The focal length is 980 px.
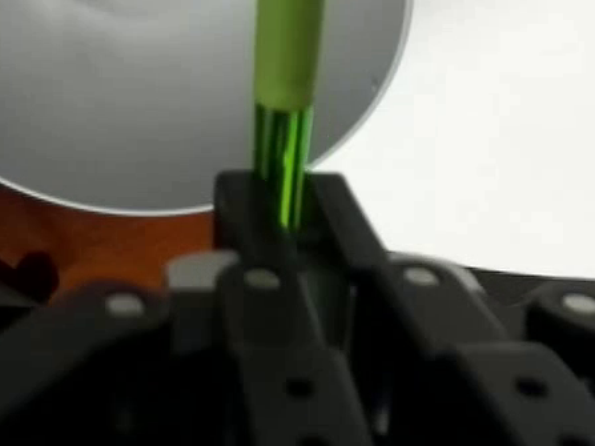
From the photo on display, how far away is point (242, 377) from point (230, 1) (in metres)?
0.258

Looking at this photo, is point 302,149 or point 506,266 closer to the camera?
point 302,149

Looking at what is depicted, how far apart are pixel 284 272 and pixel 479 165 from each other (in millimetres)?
292

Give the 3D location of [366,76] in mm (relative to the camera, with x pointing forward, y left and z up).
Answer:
(300, -20, 44)

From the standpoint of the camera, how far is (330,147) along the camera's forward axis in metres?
0.309

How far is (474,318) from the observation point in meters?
0.126

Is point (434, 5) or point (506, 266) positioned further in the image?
point (506, 266)

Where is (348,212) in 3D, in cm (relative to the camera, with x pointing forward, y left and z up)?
(15.6, -0.7, 0.2)

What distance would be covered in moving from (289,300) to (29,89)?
0.233 meters

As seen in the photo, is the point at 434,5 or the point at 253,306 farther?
the point at 434,5

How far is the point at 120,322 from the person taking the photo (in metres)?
0.116

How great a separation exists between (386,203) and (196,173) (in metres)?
0.118

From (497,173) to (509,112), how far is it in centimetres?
3.3

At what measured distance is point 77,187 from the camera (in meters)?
0.330

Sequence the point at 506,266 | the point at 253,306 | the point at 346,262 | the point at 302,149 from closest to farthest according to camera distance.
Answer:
the point at 253,306 < the point at 346,262 < the point at 302,149 < the point at 506,266

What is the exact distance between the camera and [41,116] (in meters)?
0.334

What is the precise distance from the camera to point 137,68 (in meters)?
0.349

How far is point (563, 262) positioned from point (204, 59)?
0.650 feet

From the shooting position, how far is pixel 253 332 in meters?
0.114

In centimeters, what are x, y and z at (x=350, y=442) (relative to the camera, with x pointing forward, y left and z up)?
(9.5, -0.4, -2.0)

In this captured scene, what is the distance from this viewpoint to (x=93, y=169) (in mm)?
335

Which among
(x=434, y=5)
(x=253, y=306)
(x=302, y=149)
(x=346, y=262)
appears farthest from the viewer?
(x=434, y=5)

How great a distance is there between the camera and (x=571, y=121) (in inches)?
15.62
